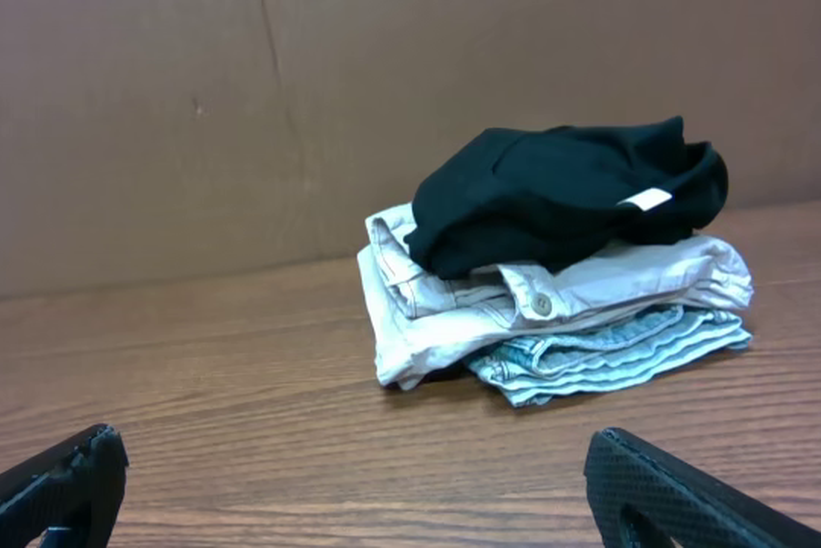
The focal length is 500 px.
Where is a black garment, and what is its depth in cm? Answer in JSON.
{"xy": [519, 200], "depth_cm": 33.0}
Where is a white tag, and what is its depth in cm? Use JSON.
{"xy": [651, 197], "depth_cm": 32.5}
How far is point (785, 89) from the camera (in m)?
0.518
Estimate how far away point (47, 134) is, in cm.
59.1
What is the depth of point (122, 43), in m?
0.531
